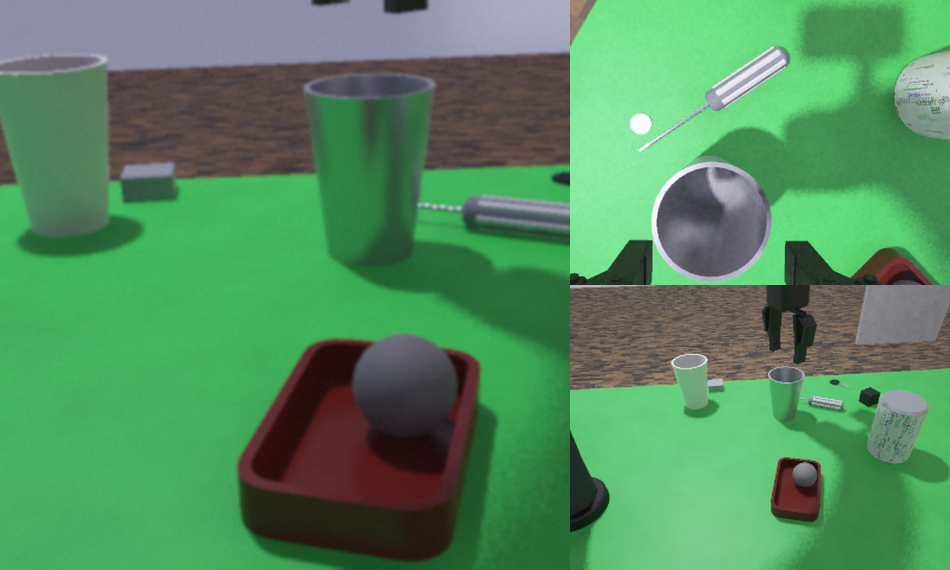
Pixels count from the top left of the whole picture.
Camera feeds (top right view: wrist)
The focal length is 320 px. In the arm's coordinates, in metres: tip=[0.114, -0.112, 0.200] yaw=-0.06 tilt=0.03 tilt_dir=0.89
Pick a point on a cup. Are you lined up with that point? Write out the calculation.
Cup: pixel (711, 219)
Spot straight below the gripper: (710, 188)
Error right in the picture ~ 0.000 m
Error up in the picture ~ -0.021 m
Picture right, in the arm's axes = (cos(yaw), sin(yaw)) = (cos(-0.06), sin(-0.06)) = (0.998, -0.060)
Picture up, in the arm's axes = (-sin(yaw), cos(yaw)) = (0.060, 0.998)
Move = error right * picture right + error up * picture up = 0.000 * (0.998, -0.060) + (-0.021) * (0.060, 0.998) = (-0.001, -0.021) m
Goal = tip + move = (0.114, -0.112) + (-0.001, -0.021) = (0.113, -0.133) m
Distance to move = sqrt((-0.001)**2 + (-0.021)**2) = 0.021 m
Lined up (within 0.02 m)? 0.021 >= 0.02, so no
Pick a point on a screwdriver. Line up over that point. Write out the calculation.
Screwdriver: pixel (738, 85)
Spot straight below the gripper: (710, 188)
Error right in the picture ~ 0.021 m
Error up in the picture ~ 0.089 m
Picture right, in the arm's axes = (cos(yaw), sin(yaw)) = (cos(-0.06), sin(-0.06)) = (0.998, -0.060)
Picture up, in the arm's axes = (-sin(yaw), cos(yaw)) = (0.060, 0.998)
Move = error right * picture right + error up * picture up = 0.021 * (0.998, -0.060) + 0.089 * (0.060, 0.998) = (0.026, 0.088) m
Goal = tip + move = (0.114, -0.112) + (0.026, 0.088) = (0.140, -0.024) m
Distance to move = sqrt(0.026**2 + 0.088**2) = 0.092 m
Already lined up (within 0.02 m)? 0.092 >= 0.02, so no
